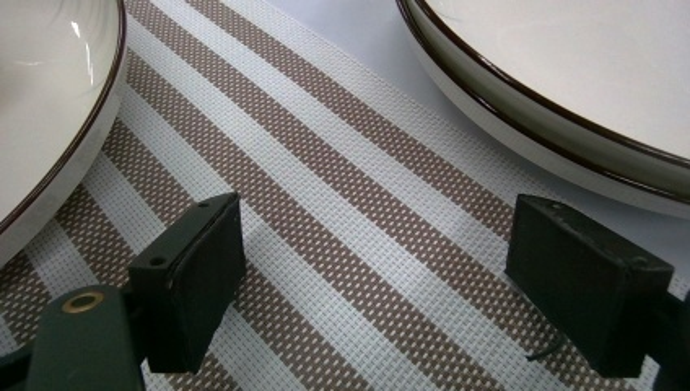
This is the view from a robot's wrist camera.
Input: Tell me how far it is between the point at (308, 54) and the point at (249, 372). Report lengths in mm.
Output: Looks like 116mm.
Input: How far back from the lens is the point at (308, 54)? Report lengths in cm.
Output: Estimated at 14.4cm.
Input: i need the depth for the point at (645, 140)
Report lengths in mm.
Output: Depth: 106mm.
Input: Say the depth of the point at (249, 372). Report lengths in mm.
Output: Around 88mm.
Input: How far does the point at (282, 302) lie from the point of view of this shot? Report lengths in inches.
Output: Its depth is about 3.8in.
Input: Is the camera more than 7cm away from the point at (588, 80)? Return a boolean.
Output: true
